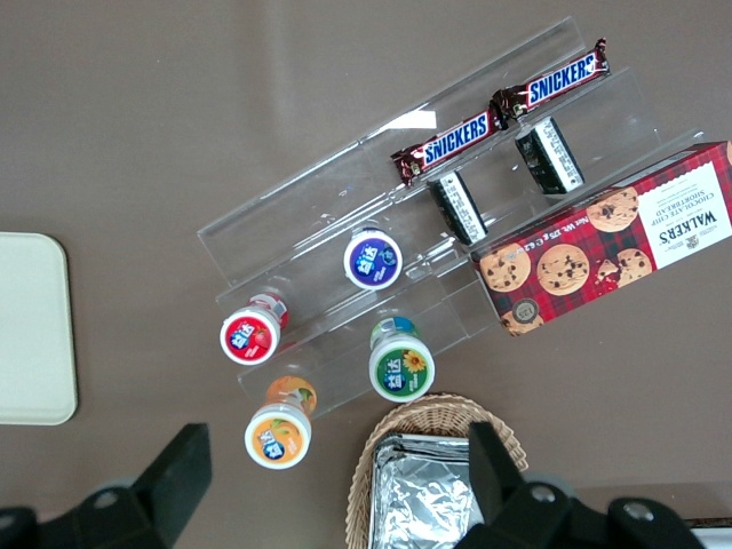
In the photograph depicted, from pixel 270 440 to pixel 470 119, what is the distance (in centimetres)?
34.7

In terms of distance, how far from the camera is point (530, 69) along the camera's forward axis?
0.533 meters

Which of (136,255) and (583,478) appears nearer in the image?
(136,255)

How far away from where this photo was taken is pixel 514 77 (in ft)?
1.756

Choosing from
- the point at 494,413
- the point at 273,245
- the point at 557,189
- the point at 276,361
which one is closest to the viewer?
the point at 557,189

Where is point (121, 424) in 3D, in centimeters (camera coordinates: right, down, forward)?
(-33.7, 20.7, 61.4)

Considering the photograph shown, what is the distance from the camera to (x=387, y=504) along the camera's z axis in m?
0.564

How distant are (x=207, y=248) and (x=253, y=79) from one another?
21.2 cm

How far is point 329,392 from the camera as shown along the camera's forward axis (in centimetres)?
51.5

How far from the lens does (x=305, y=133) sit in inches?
21.59

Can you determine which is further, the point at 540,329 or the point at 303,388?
the point at 540,329

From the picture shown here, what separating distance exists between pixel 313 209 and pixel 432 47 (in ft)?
0.776

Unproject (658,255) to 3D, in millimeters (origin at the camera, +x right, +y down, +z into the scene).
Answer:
(248, -14, 397)

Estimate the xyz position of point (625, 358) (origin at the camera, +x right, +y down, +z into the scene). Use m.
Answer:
(0.334, 0.116, 0.605)

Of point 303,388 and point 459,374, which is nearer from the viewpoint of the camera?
point 303,388

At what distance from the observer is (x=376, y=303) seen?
539 mm

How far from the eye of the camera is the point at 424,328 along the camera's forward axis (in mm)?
498

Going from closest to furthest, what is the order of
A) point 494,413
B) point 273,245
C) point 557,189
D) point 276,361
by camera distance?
point 557,189
point 276,361
point 273,245
point 494,413

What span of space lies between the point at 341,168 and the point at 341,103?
0.251 feet

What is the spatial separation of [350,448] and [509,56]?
538mm

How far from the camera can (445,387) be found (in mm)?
609

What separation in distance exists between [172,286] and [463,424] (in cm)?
42.4

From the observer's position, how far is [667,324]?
59.8 cm
